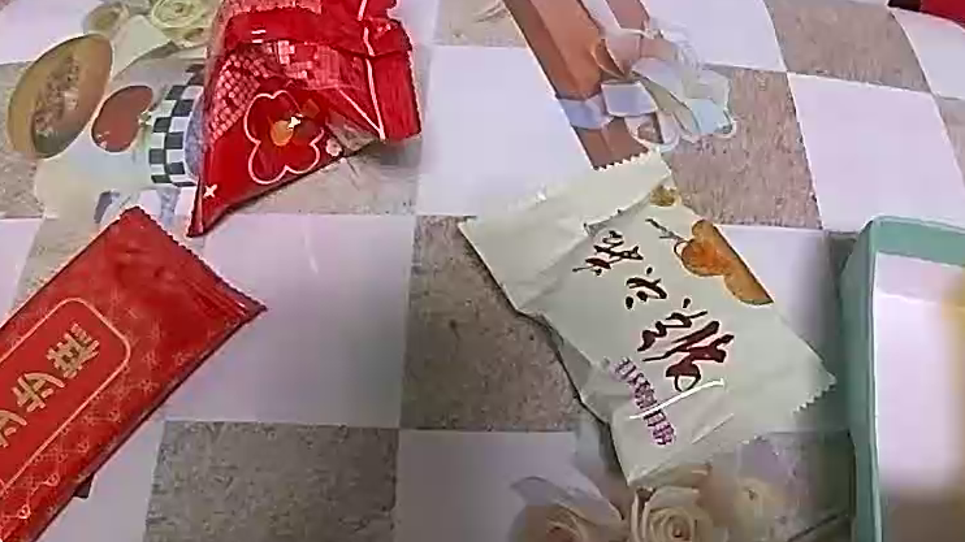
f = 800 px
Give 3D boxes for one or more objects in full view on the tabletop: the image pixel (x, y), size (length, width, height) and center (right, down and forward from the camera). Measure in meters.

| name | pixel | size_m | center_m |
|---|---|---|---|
| white snack package | [662, 330] | [0.086, 0.059, 0.019] | [0.042, 0.009, 0.200] |

